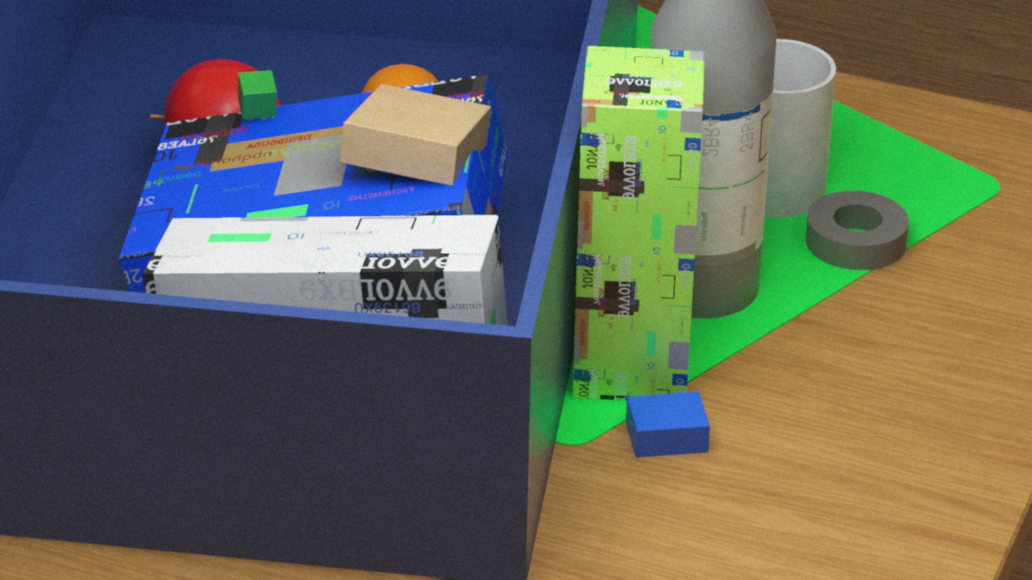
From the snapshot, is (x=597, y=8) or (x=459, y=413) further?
(x=597, y=8)

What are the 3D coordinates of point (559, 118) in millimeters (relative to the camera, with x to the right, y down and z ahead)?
(30, -118, 2262)

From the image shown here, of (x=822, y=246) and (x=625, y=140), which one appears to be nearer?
(x=625, y=140)

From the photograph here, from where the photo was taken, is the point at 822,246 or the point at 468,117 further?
the point at 822,246

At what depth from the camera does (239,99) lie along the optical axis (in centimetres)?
207.9

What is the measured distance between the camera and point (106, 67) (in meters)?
2.309

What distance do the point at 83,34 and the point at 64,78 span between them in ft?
0.196

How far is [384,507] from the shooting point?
72.08 inches

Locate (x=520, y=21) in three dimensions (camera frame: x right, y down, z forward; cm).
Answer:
(0.3, -19.0, 232.8)

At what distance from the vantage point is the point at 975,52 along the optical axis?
399.5 cm

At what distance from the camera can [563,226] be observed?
188.4 centimetres

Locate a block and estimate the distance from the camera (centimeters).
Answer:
(667, 424), 194.4 centimeters

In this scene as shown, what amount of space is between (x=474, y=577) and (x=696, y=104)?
0.298 m

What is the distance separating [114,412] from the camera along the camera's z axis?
5.968 feet

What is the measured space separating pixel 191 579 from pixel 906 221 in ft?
1.827

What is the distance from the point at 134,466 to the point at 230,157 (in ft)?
0.904

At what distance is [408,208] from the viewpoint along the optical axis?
194.2 cm

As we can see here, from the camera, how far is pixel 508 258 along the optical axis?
6.946ft
